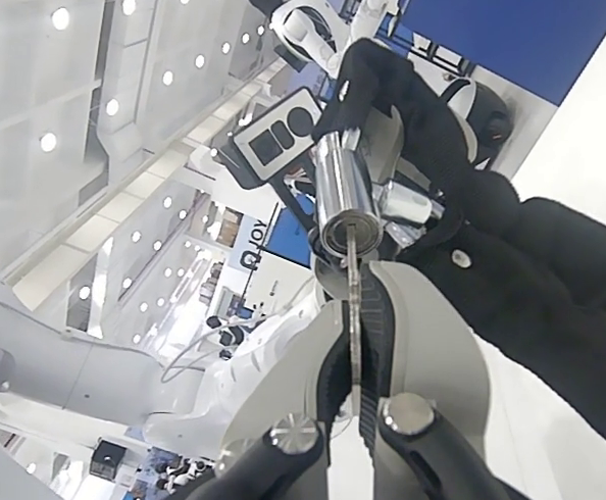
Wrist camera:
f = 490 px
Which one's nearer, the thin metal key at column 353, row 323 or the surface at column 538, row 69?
The thin metal key at column 353, row 323.
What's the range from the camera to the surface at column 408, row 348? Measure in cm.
9.6 cm.
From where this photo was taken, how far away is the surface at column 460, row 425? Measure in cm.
8.9 cm.
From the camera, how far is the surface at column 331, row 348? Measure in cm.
10.4 cm.
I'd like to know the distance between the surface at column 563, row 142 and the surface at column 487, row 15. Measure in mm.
556 mm.
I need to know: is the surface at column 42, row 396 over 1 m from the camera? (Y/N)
N.
